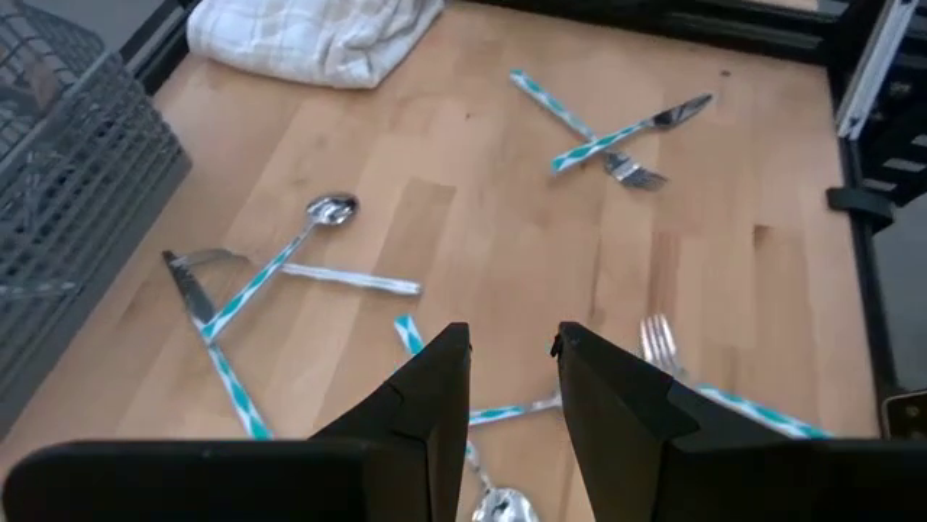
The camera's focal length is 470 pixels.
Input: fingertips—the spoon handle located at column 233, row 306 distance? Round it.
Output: about 0.32 meters
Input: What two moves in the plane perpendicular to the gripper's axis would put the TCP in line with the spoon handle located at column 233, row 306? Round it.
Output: left: 0.19 meters, down: 0.10 meters
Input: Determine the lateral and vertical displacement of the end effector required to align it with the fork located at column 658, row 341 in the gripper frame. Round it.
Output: right: 0.15 meters, down: 0.13 meters
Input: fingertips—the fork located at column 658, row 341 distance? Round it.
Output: about 0.31 meters
